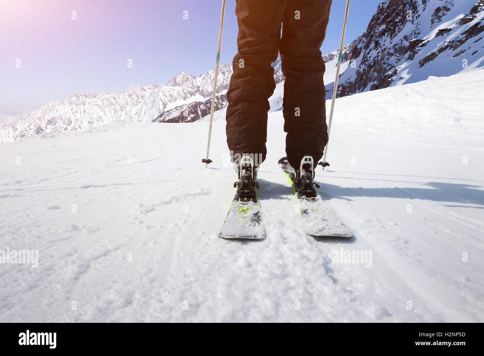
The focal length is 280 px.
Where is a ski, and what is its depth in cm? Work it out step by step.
Position in the image: (317, 212)
Endpoints: (278, 162), (337, 236)
Span in pixels = sqrt((337 - 278)^2 + (236 - 162)^2) = 95 px
Physical span ≈ 30.0 cm
Distance = focal length * physical span / span in pixels = 280 * 30.0 / 95 = 88.4 cm
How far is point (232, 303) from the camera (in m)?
0.568
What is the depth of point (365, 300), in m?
0.578
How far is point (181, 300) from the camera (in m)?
0.571
